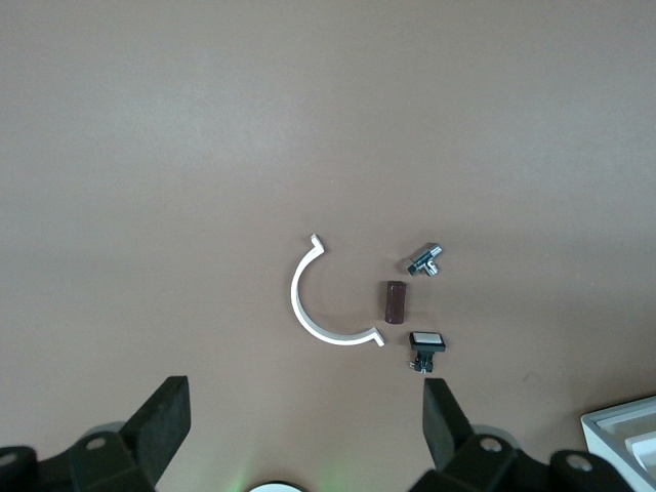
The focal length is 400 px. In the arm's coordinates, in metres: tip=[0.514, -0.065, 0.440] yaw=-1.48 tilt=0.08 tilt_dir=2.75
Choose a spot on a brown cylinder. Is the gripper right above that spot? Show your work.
Brown cylinder: pixel (395, 306)
Spot straight below the gripper: (335, 245)
Error right in the picture ≈ 0.088 m
Error up in the picture ≈ -0.091 m
Picture right, in the arm's axes = (cos(yaw), sin(yaw)) = (cos(-1.48), sin(-1.48)) = (0.091, -0.996)
Picture up, in the arm's axes = (-sin(yaw), cos(yaw)) = (0.996, 0.091)
Move = error right × picture right + error up × picture up = 0.088 × (0.091, -0.996) + (-0.091) × (0.996, 0.091) = (-0.083, -0.096) m
Goal = tip + move = (0.514, -0.065) + (-0.083, -0.096) = (0.431, -0.161) m
Distance to move = √((-0.083)² + (-0.096)²) = 0.127 m
Lined up (within 0.02 m)? 0.127 ≥ 0.02, so no
